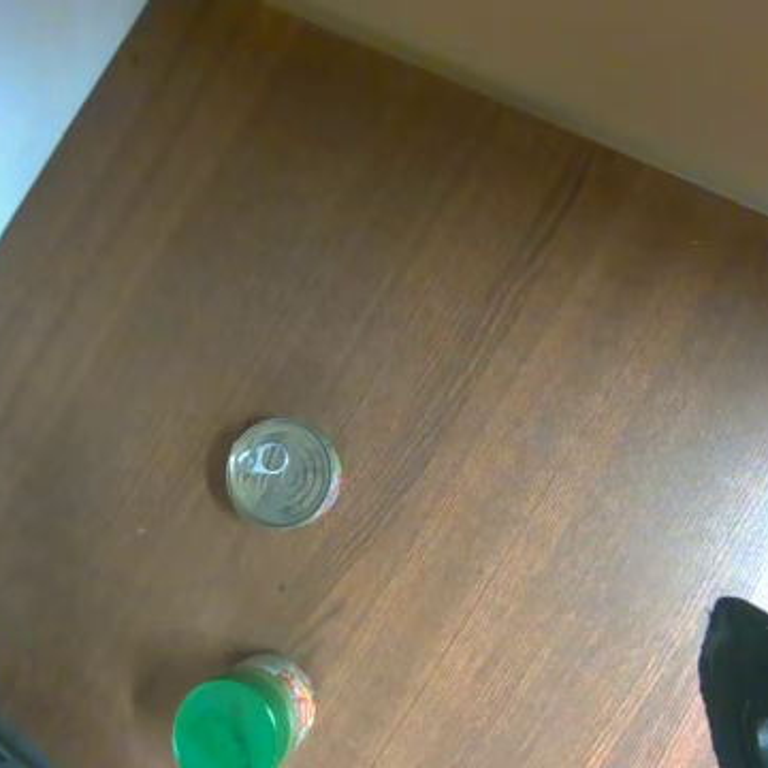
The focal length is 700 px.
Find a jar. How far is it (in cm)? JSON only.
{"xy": [242, 722], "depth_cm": 39.9}
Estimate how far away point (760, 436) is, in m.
0.443
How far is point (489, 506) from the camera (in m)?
0.471
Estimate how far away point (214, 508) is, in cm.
51.4
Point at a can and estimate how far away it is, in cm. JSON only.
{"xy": [282, 470], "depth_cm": 47.5}
